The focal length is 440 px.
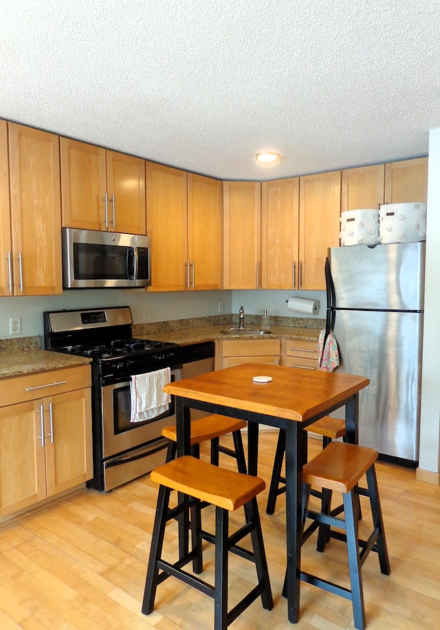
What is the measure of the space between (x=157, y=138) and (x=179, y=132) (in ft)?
0.67

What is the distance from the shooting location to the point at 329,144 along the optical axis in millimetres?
3115

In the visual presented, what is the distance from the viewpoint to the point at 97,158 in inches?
122

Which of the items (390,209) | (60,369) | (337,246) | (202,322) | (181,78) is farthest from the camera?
(202,322)

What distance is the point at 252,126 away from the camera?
9.01ft

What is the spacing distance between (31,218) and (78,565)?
1.97 m

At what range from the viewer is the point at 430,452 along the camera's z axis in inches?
118

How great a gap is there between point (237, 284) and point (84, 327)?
5.28ft

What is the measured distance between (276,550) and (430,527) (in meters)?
0.91

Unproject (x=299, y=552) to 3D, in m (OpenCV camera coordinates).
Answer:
(0.32, 0.95, 1.74)

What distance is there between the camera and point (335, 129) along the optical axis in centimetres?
280

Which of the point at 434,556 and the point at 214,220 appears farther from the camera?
the point at 214,220

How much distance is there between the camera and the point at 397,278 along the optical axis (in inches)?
123

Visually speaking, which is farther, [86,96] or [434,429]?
[434,429]

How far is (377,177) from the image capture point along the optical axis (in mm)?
3547

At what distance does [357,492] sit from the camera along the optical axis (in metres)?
1.84

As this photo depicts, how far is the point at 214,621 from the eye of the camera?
1698 mm

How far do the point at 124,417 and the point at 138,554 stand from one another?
91 centimetres

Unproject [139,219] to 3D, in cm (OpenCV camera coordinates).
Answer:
(-63, -75, 343)

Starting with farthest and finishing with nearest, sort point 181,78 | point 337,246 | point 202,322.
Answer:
point 202,322 → point 337,246 → point 181,78

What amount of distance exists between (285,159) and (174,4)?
6.77 ft

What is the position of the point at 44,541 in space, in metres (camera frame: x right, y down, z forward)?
(-0.93, 1.20, 2.32)

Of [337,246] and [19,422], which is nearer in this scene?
[19,422]
